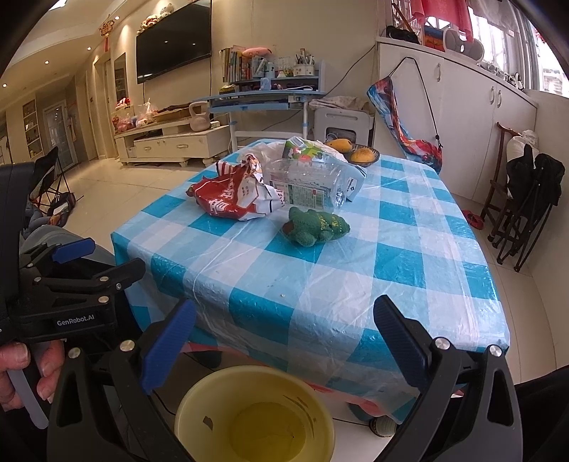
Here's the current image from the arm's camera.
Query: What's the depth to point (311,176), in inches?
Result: 9.0 inches
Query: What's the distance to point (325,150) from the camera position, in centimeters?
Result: 35.1 centimeters
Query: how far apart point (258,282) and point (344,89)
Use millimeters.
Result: 1548 millimeters
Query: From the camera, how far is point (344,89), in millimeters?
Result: 1215 millimeters
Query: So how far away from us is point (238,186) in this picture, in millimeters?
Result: 252 millimeters
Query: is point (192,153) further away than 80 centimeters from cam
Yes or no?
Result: Yes
